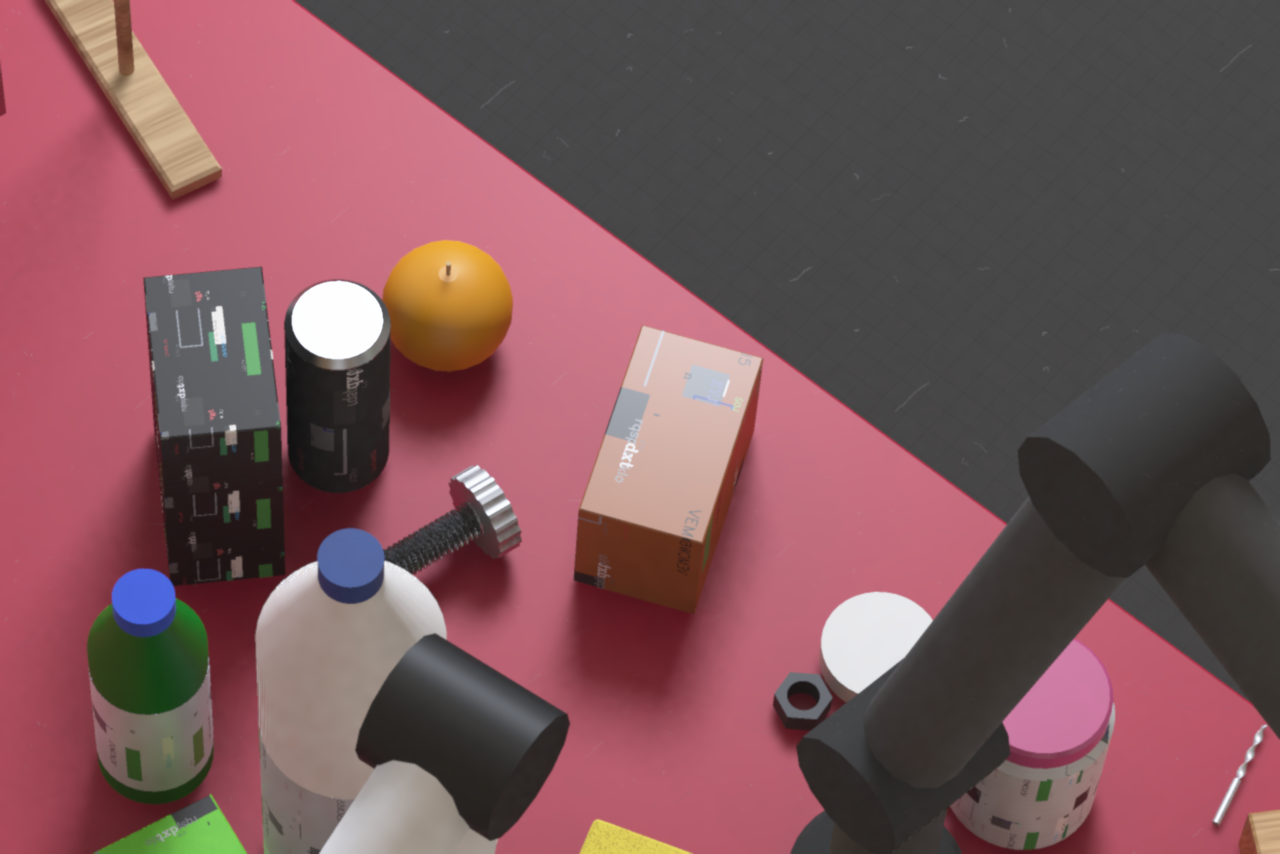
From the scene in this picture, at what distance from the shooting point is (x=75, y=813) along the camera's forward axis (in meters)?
2.587

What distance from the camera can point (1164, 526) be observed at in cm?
202.9

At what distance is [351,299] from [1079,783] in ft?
1.426

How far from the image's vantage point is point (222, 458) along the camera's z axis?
254.6 centimetres

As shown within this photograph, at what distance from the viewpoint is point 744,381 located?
2642 mm

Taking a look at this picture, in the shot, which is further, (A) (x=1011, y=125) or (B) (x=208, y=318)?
(A) (x=1011, y=125)

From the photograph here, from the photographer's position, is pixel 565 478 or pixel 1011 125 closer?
pixel 565 478

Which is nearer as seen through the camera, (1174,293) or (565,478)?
(565,478)

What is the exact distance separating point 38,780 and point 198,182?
0.360 meters

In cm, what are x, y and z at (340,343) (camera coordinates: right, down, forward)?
(-14.9, -4.2, 257.5)

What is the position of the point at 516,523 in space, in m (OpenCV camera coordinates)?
(-0.063, 0.049, 2.641)

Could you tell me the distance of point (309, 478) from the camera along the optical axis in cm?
267.5

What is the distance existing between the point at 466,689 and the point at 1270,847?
2.188 feet

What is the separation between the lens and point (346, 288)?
8.501 ft

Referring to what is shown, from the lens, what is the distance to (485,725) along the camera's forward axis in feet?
6.633

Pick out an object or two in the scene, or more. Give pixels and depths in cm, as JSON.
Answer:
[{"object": "nut", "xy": [807, 687], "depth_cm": 263.3}, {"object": "box", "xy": [216, 425], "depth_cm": 252.7}]

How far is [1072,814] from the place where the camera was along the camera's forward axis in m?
2.576

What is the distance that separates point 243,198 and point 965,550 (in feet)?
1.423
